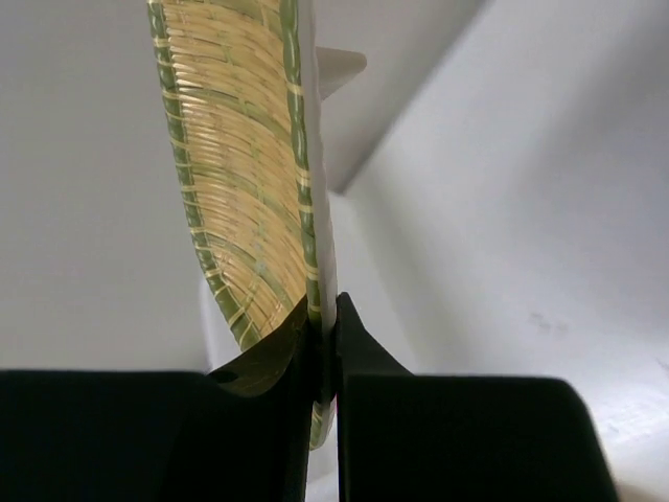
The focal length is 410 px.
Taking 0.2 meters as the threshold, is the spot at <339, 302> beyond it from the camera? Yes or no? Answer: no
